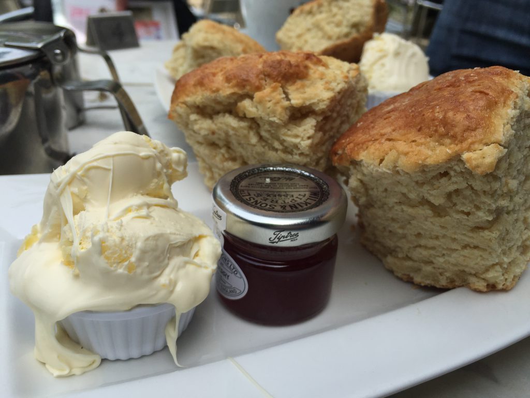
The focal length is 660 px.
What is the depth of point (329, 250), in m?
0.232
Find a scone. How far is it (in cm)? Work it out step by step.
Position in the image: (266, 110)
Edges: (171, 118), (365, 96)
Span in pixels = √((365 - 171)² + (118 - 96)²) = 195 px
Actual span ≈ 7.9 cm
Distance from the camera = focal length · actual span / span in pixels = 660 · 7.9 / 195 = 26.7 cm
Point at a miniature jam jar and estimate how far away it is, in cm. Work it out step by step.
Position in the image: (276, 241)
Edges: (271, 324), (282, 164)
Span in pixels = √((282 - 271)² + (324 - 164)²) = 160 px
Actual span ≈ 5.5 cm
Distance from the camera = focal length · actual span / span in pixels = 660 · 5.5 / 160 = 22.7 cm
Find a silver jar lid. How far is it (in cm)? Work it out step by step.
Position in the image: (279, 204)
Edges: (213, 201), (346, 207)
Span in pixels = √((346 - 213)² + (207 - 201)²) = 133 px
Actual span ≈ 4.6 cm
Distance from the camera = focal length · actual span / span in pixels = 660 · 4.6 / 133 = 22.8 cm
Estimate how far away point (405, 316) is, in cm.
22.3
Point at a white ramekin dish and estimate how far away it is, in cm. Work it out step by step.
Position in the image: (124, 330)
Edges: (68, 334), (188, 324)
Span in pixels = √((188 - 68)² + (334 - 324)²) = 120 px
Actual span ≈ 3.8 cm
Distance from the camera = focal length · actual span / span in pixels = 660 · 3.8 / 120 = 20.9 cm
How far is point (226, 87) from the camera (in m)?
0.263
